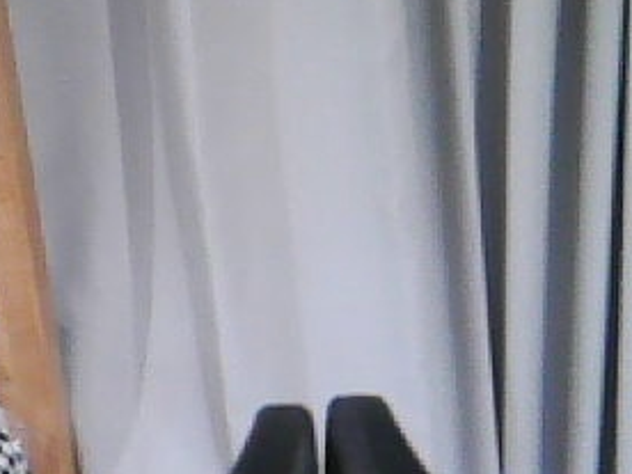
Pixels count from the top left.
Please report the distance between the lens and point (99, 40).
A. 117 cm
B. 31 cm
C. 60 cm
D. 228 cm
A
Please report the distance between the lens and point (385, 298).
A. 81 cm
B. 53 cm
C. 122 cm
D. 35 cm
C
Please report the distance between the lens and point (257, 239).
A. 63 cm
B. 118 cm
B
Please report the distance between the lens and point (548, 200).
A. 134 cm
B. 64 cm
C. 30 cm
A
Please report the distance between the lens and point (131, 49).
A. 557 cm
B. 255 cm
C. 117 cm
C
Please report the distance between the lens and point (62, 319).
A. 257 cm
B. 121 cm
B
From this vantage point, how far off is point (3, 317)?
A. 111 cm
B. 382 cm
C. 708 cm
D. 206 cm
A
